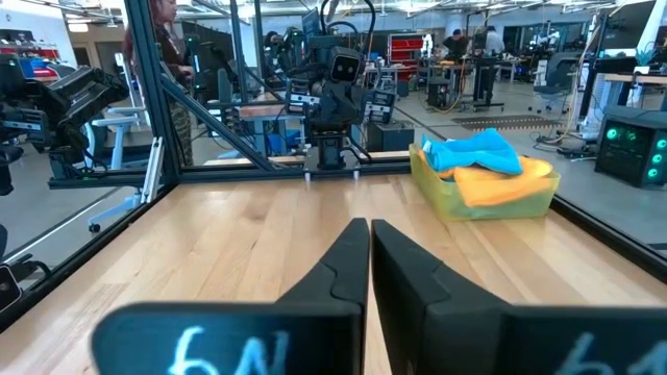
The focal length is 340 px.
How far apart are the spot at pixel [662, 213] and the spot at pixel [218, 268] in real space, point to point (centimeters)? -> ~297.1 cm.
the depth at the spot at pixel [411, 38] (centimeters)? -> ~433.7 cm.
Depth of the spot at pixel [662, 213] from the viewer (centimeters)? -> ~224.1 cm.
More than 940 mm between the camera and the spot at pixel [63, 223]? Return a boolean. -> True
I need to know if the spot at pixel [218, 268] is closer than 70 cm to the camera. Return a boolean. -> True
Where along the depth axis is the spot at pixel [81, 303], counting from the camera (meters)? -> ~0.387 m.
